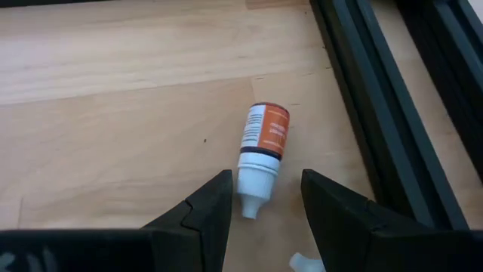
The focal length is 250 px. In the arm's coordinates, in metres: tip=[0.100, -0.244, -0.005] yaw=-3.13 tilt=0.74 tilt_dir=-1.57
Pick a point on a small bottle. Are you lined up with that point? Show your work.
Small bottle: pixel (263, 153)
Where the gripper would land, going straight down: (266, 179)
Error right in the image ≈ -0.003 m
Error up in the image ≈ 0.008 m
Image right, in the arm's axes = (cos(yaw), sin(yaw)) = (cos(-3.13), sin(-3.13)) = (-1.000, -0.012)
Image up, in the arm's axes = (-sin(yaw), cos(yaw)) = (0.012, -1.000)
Move = error right × image right + error up × image up = -0.003 × (-1.000, -0.012) + 0.008 × (0.012, -1.000) = (0.003, -0.008) m
New position = tip + move = (0.100, -0.244) + (0.003, -0.008) = (0.103, -0.252) m
Distance to move = √(0.003² + (-0.008)²) = 0.009 m
Lined up (within 0.02 m)? 0.009 < 0.02, so yes
